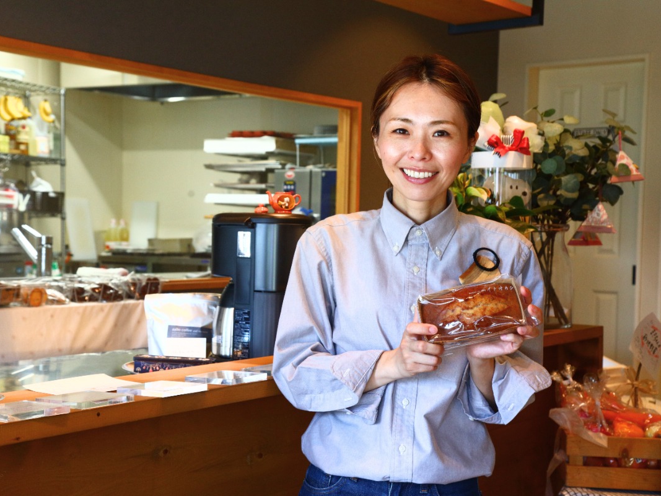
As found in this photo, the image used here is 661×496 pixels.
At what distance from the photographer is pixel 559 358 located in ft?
8.43

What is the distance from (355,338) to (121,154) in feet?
20.8

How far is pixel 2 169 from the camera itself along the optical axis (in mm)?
5505

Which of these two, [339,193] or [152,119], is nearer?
[339,193]

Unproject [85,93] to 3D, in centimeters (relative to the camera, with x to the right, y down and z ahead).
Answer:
(-216, -136, 696)

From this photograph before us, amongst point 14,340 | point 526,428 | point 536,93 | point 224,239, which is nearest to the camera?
point 224,239

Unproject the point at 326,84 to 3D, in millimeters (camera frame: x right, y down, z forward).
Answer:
(-21, -910, 4371)

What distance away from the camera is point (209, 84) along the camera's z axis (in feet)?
12.5

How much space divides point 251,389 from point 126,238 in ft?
18.4

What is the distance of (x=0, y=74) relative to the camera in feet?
18.0

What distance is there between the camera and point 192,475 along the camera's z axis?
1.55 m

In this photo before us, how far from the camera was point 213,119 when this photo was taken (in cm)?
696

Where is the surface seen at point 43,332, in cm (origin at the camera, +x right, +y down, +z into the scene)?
(-115, 34, 316)

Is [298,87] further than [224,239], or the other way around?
[298,87]

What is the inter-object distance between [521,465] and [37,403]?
5.42 ft

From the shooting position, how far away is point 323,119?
654 centimetres

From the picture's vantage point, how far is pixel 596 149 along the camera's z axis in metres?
2.48

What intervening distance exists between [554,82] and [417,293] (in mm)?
4156

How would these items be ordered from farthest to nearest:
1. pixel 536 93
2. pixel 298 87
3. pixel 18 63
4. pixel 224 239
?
pixel 18 63, pixel 536 93, pixel 298 87, pixel 224 239

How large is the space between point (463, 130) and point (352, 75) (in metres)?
3.27

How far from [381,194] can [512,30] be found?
1.51 m

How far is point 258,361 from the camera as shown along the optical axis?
67.1 inches

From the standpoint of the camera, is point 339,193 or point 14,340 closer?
point 14,340
